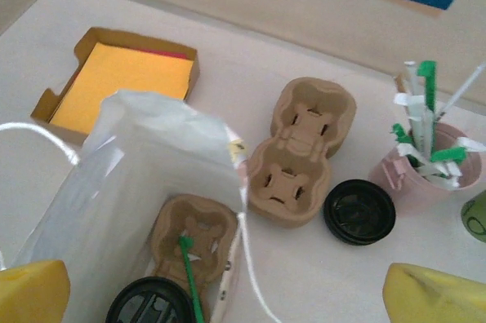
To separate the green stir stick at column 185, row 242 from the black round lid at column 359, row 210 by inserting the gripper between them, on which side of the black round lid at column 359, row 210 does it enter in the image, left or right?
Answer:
left
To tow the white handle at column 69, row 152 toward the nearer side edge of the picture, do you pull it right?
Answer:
no
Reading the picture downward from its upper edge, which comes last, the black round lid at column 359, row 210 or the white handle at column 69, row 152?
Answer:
the black round lid
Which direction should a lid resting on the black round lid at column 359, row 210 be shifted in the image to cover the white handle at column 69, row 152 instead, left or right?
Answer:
left
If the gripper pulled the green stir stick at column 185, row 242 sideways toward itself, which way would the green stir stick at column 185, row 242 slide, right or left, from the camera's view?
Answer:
right
